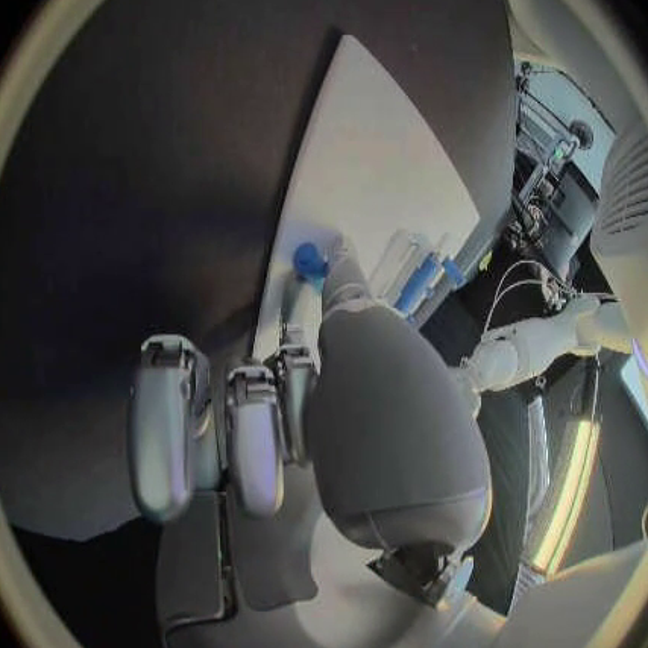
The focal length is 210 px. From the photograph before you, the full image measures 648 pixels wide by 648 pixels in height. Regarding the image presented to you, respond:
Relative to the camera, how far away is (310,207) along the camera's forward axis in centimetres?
9.6

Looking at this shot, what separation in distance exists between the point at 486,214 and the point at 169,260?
19.27 inches

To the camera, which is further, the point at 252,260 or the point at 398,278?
the point at 398,278

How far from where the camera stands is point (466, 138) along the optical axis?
0.12m

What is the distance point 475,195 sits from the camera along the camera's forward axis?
21.3cm

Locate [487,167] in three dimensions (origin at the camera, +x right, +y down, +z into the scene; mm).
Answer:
(208, -165, 183)

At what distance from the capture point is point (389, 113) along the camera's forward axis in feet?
0.26

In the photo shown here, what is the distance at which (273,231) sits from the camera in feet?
0.31

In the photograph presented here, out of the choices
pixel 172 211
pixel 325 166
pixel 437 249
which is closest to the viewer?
pixel 172 211

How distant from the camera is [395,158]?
0.10m

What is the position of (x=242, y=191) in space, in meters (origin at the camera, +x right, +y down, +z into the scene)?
(-0.033, -0.043, 0.072)

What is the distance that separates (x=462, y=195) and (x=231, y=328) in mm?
258

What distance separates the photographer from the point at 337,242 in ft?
0.41

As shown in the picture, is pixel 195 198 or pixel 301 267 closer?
pixel 195 198

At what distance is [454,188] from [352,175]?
146 millimetres

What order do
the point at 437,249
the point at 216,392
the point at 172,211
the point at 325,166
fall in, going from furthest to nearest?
the point at 437,249 → the point at 216,392 → the point at 325,166 → the point at 172,211

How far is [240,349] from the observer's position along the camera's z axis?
13.7 cm

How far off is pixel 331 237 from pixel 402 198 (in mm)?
64

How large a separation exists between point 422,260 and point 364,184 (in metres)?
0.11

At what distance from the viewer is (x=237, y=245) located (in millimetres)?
87

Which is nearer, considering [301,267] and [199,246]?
[199,246]

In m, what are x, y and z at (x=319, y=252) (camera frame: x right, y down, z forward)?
(-0.003, -0.035, 0.121)

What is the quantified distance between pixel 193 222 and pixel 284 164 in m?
0.04
